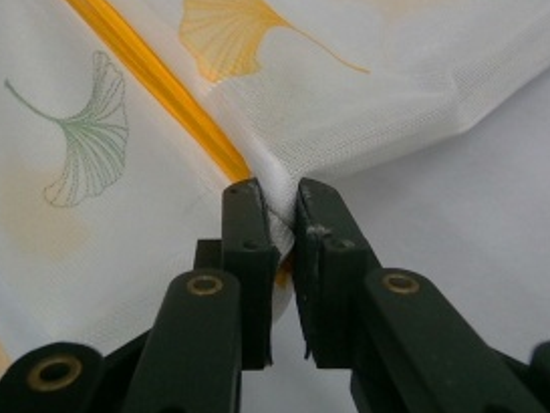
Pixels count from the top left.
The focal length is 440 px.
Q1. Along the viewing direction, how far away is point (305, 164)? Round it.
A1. Approx. 0.11 m.

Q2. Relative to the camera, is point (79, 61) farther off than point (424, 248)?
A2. Yes.

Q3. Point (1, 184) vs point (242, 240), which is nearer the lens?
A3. Point (242, 240).

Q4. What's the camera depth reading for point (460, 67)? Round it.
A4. Approx. 0.16 m.

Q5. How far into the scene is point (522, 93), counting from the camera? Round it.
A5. Approx. 0.16 m.

